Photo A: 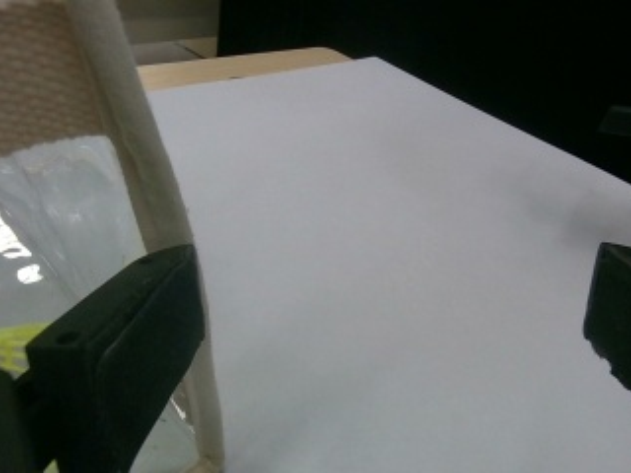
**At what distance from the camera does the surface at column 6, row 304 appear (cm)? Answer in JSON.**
{"answer_cm": 23.3}

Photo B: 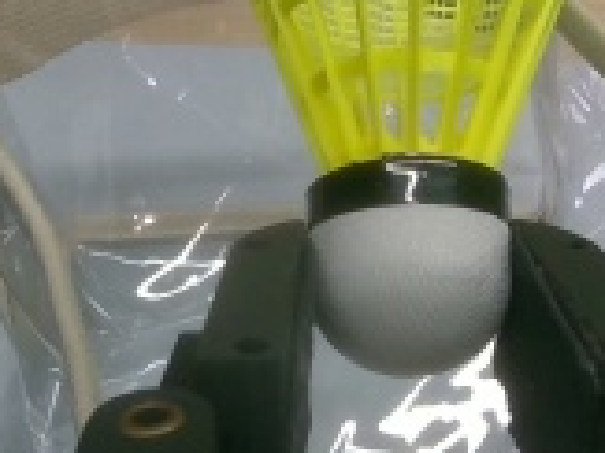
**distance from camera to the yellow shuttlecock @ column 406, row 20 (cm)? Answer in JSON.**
{"answer_cm": 9.7}

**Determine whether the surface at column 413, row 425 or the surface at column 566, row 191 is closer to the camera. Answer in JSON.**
{"answer": "surface at column 413, row 425"}

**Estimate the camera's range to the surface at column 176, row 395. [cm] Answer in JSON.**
{"answer_cm": 7.4}

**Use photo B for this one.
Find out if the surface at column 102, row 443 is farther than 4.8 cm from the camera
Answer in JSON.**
{"answer": true}

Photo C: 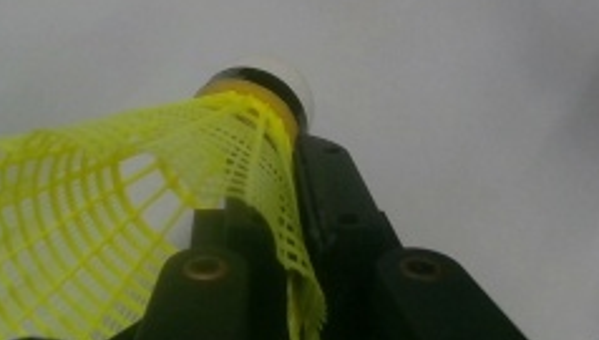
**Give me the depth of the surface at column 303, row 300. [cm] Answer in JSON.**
{"answer_cm": 8.2}

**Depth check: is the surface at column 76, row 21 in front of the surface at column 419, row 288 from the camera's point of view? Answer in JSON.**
{"answer": false}

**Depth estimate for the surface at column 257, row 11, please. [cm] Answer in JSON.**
{"answer_cm": 24.8}

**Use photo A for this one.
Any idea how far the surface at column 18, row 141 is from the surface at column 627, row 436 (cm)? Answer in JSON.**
{"answer_cm": 32.2}

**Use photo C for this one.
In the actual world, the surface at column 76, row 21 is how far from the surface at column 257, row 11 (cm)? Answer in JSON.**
{"answer_cm": 8.2}

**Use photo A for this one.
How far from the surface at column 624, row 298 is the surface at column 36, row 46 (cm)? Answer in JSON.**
{"answer_cm": 11.2}

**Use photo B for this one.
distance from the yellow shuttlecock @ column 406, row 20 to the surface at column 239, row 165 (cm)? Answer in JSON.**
{"answer_cm": 25.3}

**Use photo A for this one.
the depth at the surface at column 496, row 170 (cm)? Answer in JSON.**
{"answer_cm": 46.9}

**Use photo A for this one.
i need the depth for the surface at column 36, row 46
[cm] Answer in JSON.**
{"answer_cm": 7.1}

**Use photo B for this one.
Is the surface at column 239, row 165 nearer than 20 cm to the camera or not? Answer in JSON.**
{"answer": false}

